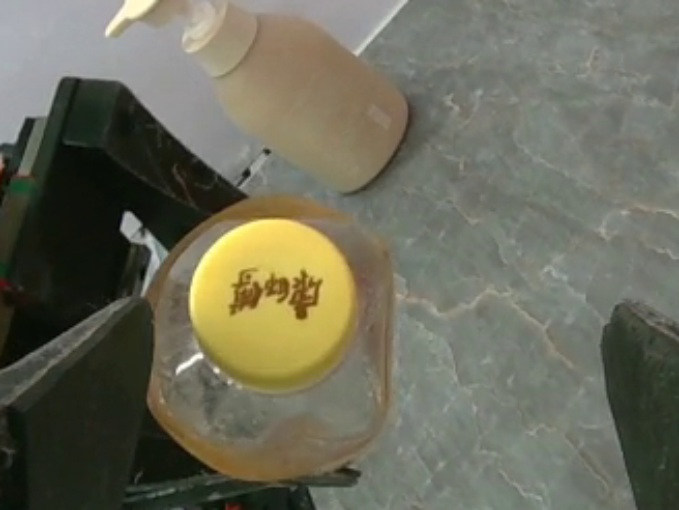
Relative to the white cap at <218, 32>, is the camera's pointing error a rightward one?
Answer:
Yes
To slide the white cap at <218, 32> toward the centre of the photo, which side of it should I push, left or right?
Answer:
Left
